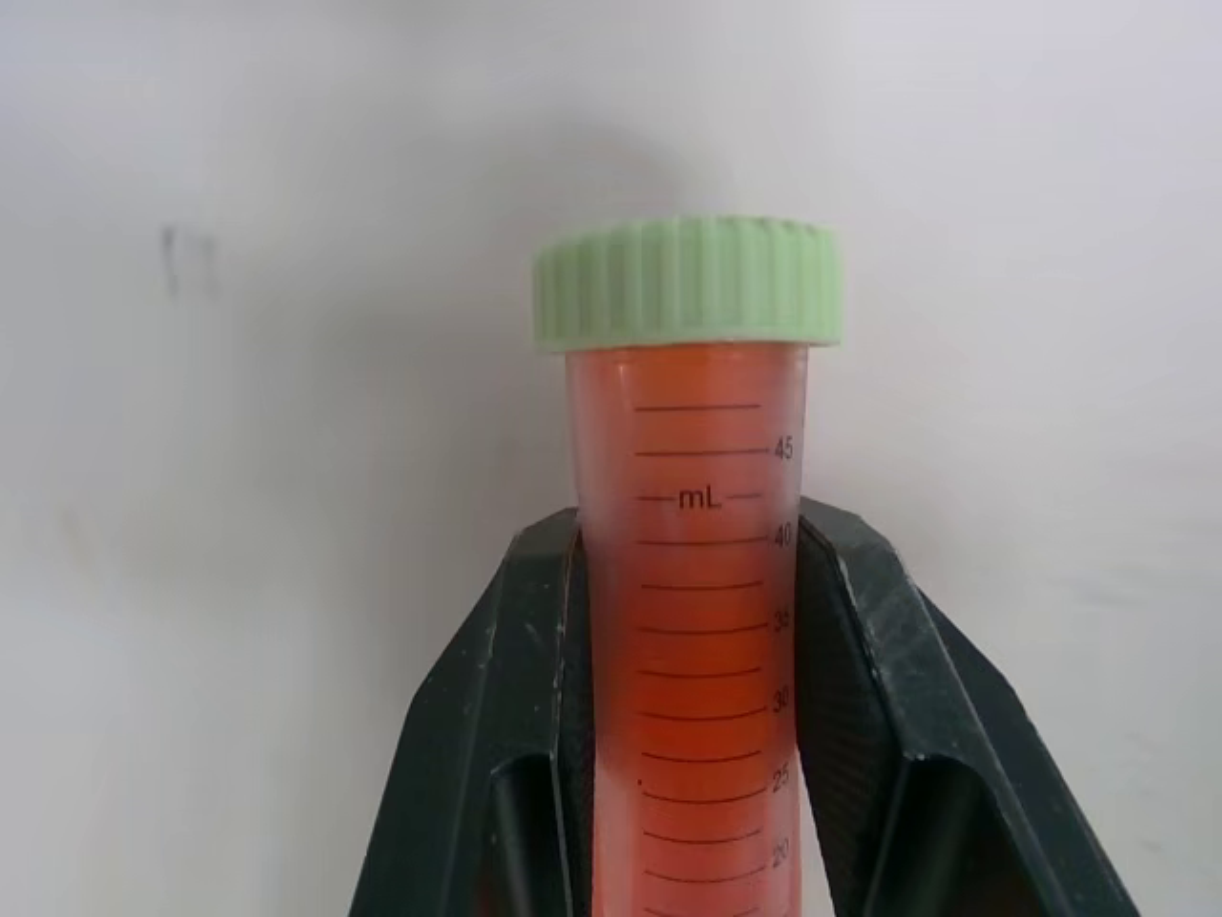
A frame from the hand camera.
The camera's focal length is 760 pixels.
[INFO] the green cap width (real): 1.1 cm
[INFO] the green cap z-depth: 7.1 cm
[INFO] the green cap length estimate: 3.1 cm
